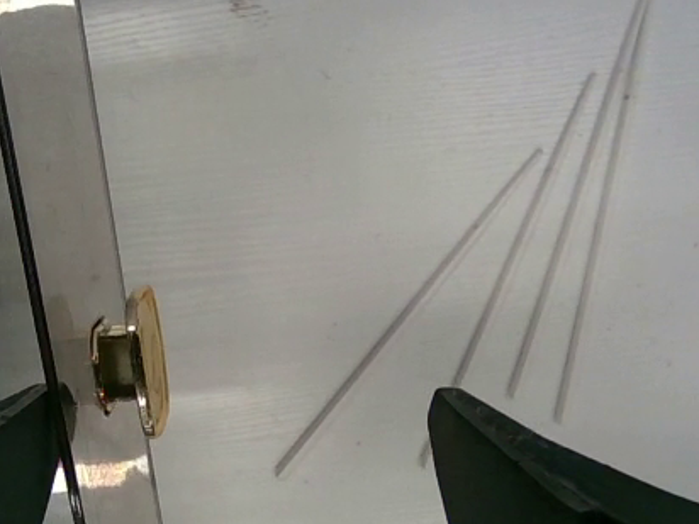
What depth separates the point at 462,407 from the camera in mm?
130

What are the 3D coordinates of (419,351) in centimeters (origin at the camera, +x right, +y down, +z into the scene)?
(3.9, 5.1, 38.0)

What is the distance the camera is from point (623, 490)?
88 millimetres

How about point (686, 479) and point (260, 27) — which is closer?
point (260, 27)

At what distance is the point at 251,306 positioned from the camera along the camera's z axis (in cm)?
36.3

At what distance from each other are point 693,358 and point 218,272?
27.5 cm

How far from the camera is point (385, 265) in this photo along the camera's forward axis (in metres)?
0.368

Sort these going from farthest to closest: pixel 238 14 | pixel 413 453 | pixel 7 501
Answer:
1. pixel 413 453
2. pixel 238 14
3. pixel 7 501

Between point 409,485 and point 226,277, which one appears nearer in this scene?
point 226,277

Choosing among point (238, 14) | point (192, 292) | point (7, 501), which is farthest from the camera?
point (192, 292)

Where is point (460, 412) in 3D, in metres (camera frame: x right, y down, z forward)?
(0.021, 0.029, 0.129)

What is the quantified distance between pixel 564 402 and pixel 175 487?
0.770ft

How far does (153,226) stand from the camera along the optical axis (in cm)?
34.9

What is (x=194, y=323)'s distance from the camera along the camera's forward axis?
362 millimetres

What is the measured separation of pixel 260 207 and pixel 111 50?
0.356 ft

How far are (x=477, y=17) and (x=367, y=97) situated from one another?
65mm

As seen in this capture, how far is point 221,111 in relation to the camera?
342mm

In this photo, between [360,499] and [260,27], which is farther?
[360,499]

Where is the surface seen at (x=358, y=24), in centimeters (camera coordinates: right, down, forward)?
(0.4, -11.7, 34.2)

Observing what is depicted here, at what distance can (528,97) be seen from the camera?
1.176 feet

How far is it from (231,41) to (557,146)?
176 millimetres

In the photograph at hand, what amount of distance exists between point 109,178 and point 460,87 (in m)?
0.187

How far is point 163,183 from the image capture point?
345 millimetres
